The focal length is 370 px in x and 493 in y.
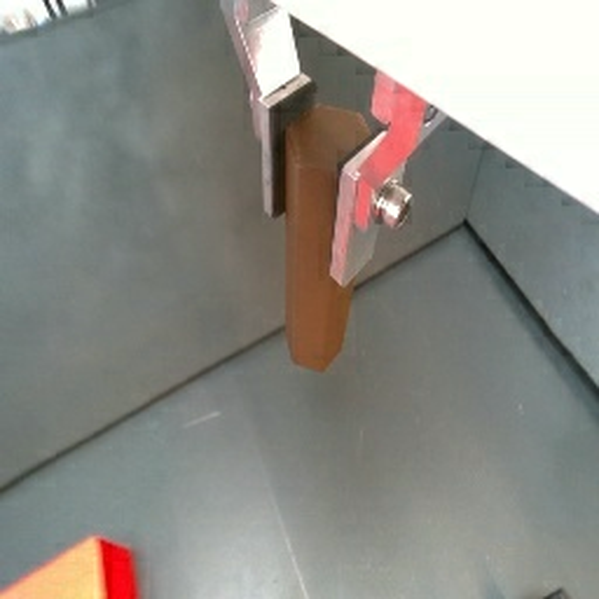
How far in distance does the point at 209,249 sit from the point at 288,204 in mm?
152

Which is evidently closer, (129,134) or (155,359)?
(129,134)

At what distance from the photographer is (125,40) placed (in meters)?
0.247

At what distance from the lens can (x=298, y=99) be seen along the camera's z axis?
0.134 metres

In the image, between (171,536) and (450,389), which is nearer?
(171,536)

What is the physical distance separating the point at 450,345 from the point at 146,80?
0.921ft

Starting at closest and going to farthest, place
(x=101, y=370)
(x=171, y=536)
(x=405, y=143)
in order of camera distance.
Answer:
(x=405, y=143) < (x=171, y=536) < (x=101, y=370)

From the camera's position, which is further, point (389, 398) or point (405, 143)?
point (389, 398)

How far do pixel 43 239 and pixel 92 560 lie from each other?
0.160 m

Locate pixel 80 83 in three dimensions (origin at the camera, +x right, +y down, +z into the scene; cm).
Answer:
(-14.2, -11.0, 24.3)

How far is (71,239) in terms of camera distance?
0.255m

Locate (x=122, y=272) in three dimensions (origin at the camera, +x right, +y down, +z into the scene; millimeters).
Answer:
(-124, -16, 268)

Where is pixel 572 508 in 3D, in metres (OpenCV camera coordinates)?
(0.194, 0.107, 0.252)

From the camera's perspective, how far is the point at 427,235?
0.343 meters

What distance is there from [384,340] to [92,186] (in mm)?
241

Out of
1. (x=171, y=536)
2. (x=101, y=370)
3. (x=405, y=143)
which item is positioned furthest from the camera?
(x=101, y=370)

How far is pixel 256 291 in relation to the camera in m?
0.301

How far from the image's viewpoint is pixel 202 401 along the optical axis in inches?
11.62

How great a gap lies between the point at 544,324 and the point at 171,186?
12.52 inches

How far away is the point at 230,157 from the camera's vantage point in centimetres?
27.9

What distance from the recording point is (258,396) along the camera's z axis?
295 mm

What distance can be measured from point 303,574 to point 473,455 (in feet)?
0.458

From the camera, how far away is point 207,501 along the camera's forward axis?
0.863ft
